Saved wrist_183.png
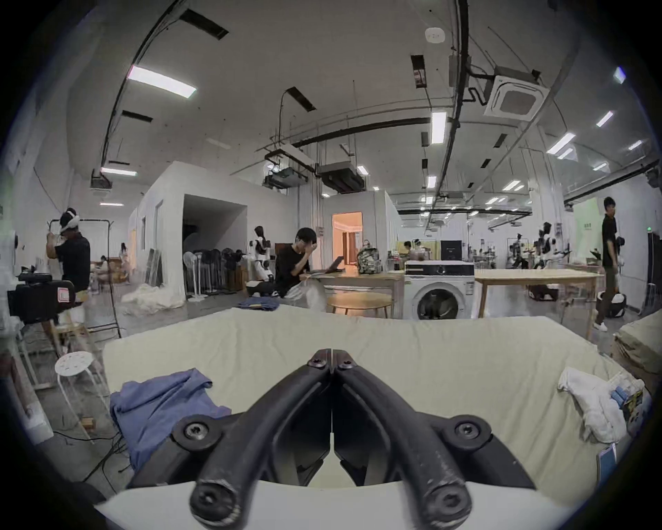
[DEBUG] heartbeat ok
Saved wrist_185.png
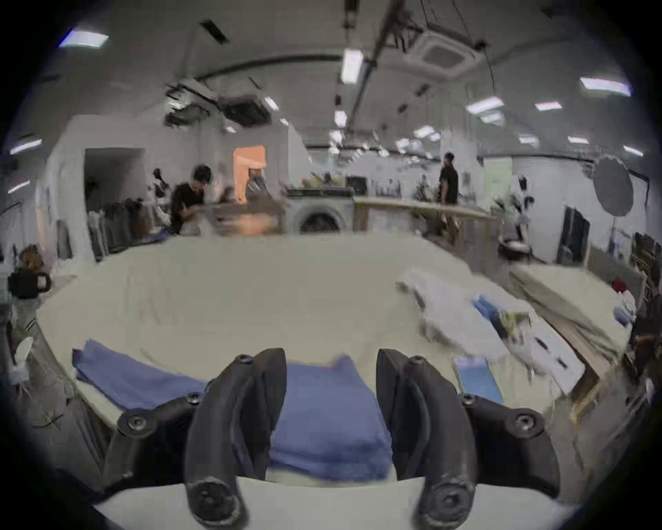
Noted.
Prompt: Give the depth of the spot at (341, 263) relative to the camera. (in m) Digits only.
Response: 0.7

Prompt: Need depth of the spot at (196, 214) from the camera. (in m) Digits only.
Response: 1.6

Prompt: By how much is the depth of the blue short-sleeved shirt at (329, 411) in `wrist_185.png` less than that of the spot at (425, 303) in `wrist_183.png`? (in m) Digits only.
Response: 1.3

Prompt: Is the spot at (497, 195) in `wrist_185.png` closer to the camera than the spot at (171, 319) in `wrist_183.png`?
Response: no

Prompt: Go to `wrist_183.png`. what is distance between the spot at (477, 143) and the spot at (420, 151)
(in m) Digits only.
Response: 2.5

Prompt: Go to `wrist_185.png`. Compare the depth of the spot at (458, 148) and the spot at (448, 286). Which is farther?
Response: spot at (458, 148)

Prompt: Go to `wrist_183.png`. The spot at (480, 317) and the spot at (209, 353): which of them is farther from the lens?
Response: spot at (480, 317)

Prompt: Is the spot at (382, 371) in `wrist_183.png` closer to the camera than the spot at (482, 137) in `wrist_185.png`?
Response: yes

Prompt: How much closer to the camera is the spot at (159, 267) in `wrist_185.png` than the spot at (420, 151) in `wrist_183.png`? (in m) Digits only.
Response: 6.1

